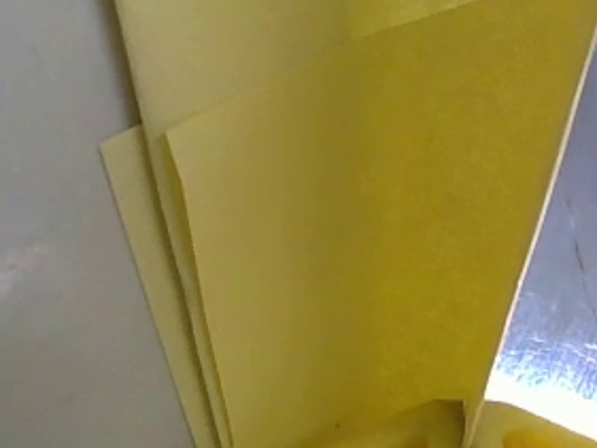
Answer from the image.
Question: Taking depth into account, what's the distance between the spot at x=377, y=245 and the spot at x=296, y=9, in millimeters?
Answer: 29 millimeters

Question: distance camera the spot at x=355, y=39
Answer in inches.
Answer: 3.6 inches

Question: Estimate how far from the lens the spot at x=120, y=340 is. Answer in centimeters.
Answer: 7.5 centimeters

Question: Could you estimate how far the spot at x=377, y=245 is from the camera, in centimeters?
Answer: 9.7 centimeters

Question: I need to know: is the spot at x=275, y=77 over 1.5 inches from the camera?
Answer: yes

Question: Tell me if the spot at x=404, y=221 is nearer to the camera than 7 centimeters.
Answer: no

